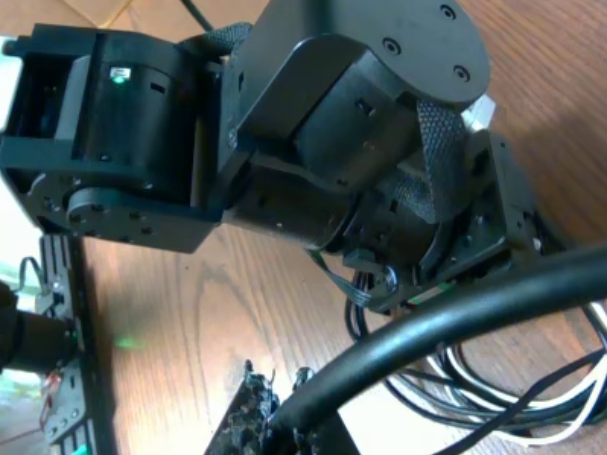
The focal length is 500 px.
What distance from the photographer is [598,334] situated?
0.931 ft

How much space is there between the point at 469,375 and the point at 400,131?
219 millimetres

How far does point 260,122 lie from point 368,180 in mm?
43

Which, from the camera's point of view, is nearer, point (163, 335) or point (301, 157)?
point (301, 157)

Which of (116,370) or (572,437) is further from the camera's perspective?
(116,370)

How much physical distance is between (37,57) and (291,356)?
0.293m

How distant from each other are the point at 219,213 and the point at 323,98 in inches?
2.32

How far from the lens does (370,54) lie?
5.50 inches

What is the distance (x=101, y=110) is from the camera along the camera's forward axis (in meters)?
0.169

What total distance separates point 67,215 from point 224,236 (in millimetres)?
327

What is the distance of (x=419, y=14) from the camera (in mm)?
161

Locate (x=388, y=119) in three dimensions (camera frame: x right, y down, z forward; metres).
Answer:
(0.025, -0.032, 0.151)

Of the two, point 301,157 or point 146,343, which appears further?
point 146,343

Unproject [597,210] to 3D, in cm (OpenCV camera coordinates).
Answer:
(18.2, -1.0, 31.7)

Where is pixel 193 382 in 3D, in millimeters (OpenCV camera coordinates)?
(-101, 143, 445)

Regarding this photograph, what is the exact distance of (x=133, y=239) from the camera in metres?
0.182

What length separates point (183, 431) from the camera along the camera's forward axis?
43.2 centimetres

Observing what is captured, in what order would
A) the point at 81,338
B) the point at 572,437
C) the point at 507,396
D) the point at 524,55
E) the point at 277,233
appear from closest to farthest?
1. the point at 277,233
2. the point at 572,437
3. the point at 507,396
4. the point at 524,55
5. the point at 81,338

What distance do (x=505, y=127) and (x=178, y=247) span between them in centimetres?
27.9

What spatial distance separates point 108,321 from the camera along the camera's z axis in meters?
0.548

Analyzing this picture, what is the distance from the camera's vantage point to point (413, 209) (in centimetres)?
21.3

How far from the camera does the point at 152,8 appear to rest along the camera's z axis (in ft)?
2.541

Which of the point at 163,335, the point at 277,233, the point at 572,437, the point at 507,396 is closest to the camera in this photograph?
the point at 277,233
